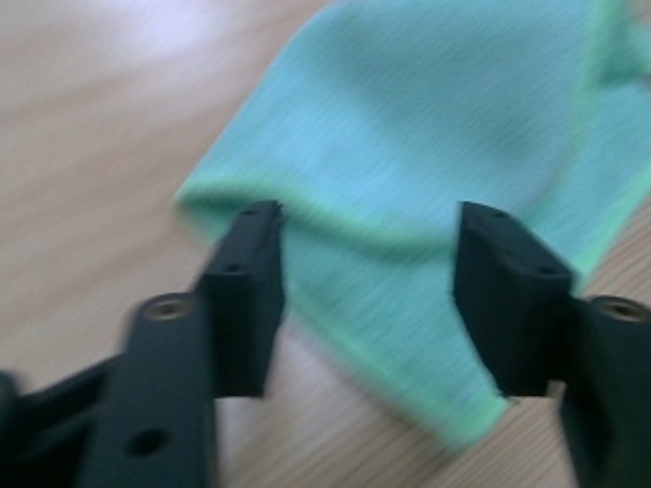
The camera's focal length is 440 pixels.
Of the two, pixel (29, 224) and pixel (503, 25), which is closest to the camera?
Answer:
pixel (29, 224)
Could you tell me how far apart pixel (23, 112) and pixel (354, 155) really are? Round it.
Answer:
12 cm
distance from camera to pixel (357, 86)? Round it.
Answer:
17 cm
